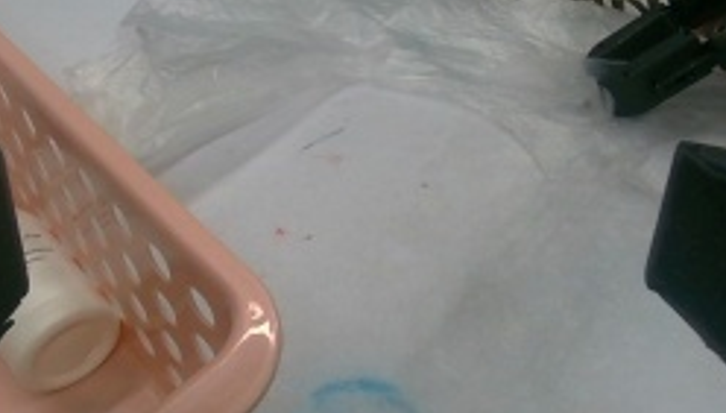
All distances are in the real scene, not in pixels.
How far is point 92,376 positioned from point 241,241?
68mm

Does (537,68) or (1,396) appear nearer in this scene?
(1,396)

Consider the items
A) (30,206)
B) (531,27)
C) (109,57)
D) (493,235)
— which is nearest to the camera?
(30,206)

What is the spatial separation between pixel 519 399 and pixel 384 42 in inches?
7.22

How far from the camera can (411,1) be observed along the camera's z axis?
1.097 feet

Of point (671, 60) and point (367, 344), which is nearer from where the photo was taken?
point (367, 344)

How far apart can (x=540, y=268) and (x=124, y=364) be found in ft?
0.46

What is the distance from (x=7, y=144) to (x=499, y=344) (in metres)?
0.16

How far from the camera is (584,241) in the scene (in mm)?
237

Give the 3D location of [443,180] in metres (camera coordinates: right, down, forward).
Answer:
(0.031, -0.010, 0.252)

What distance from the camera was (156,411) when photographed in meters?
0.09

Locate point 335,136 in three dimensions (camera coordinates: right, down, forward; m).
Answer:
(-0.012, -0.029, 0.265)

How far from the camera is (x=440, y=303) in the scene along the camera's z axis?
213mm

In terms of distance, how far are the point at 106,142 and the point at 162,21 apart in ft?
0.66

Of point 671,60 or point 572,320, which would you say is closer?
point 572,320

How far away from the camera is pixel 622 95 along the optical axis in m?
0.28

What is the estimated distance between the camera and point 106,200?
13.7 centimetres

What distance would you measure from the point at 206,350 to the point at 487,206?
14.1 cm

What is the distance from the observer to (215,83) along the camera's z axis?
281 mm

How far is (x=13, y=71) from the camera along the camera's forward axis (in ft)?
0.48

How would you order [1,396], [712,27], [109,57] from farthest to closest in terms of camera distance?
1. [109,57]
2. [712,27]
3. [1,396]

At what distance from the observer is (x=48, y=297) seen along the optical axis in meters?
0.16

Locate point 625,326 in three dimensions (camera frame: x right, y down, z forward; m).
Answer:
(0.084, 0.039, 0.214)
